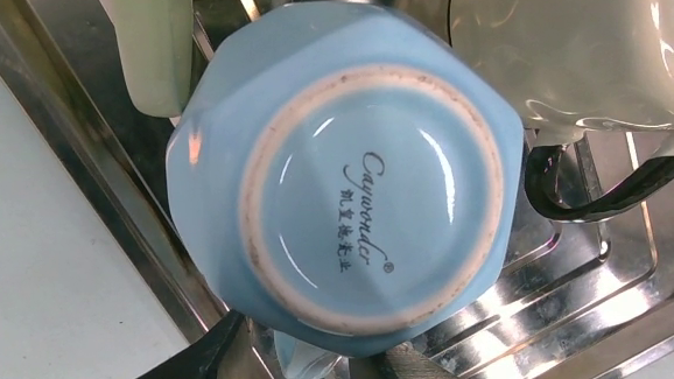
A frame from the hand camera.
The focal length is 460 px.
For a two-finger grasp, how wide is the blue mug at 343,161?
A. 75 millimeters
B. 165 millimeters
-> A
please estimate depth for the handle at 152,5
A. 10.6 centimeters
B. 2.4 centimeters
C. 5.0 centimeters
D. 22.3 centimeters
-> A
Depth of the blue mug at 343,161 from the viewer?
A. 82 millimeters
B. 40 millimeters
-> A
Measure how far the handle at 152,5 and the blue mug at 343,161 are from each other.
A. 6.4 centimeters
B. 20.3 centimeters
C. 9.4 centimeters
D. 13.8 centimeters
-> A
